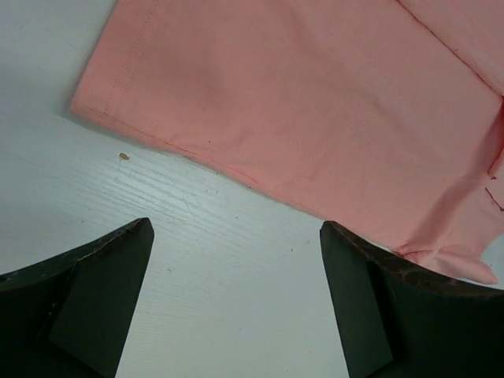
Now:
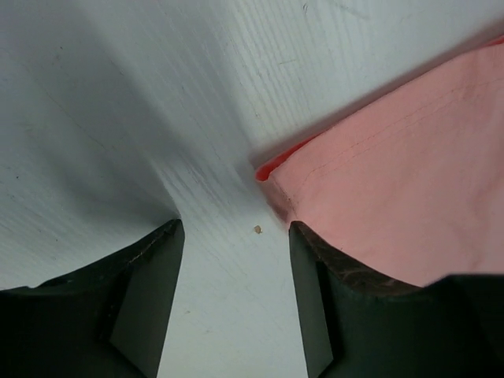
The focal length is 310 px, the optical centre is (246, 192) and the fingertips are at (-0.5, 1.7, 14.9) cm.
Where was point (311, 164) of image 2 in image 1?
[104, 83]
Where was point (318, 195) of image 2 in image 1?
[139, 106]
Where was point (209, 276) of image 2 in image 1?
[121, 213]
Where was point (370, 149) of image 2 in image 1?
[146, 50]
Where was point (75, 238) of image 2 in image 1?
out of view
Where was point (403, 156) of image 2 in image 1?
[183, 42]
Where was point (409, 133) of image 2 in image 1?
[167, 24]
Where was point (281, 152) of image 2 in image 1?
[76, 85]
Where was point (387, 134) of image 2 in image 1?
[148, 33]
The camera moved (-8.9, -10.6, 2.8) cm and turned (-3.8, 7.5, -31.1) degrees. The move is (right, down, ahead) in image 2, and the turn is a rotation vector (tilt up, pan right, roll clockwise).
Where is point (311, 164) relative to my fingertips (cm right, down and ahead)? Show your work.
In image 1: (104, 83)
Lens distortion: small
Without the rotation = (104, 83) rotated by (3.8, -7.5, 31.1) degrees = (140, -22)
Disparity in y = -22 − 164 = -186 px
Pixels from centre = -22 − 192 = -214 px
Depth = (focal length × move down − pixels from centre × move ahead) ÷ disparity = (310 × (-10.6) − (-214) × 2.8) ÷ (-186) = (-3286 − (-599.2)) ÷ (-186) = -2686.8 ÷ (-186) = 14.4 cm
Right of the camera = (x − centre x) × depth ÷ focal length = (311 − 246) × 14.4 ÷ 310 = 3.0 cm
Down from the camera = (y − centre y) × depth ÷ focal length = (164 − 192) × 14.4 ÷ 310 = -1.3 cm
From the fingertips = (right, down, depth) − fingertips = (3.0, -1.3, 14.4) − (-0.5, 1.7, 14.9) = (3.5, -3.0, -0.5) cm
Between the fingers? no
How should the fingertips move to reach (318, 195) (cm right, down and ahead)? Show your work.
In image 1: (139, 106)
Lens distortion: small
Without the rotation = (139, 106) rotated by (3.8, -7.5, 31.1) degrees = (161, 22)
Disparity in y = 22 − 195 = -173 px
Pixels from centre = 22 − 192 = -170 px
Depth = (focal length × move down − pixels from centre × move ahead) ÷ disparity = (310 × (-10.6) − (-170) × 2.8) ÷ (-173) = (-3286 − (-476)) ÷ (-173) = -2810 ÷ (-173) = 16.2 cm
Right of the camera = (x − centre x) × depth ÷ focal length = (318 − 246) × 16.2 ÷ 310 = 3.8 cm
Down from the camera = (y − centre y) × depth ÷ focal length = (195 − 192) × 16.2 ÷ 310 = 0.2 cm
From the fingertips = (right, down, depth) − fingertips = (3.8, 0.2, 16.2) − (-0.5, 1.7, 14.9) = (4.3, -1.5, 1.3) cm
Between the fingers? no
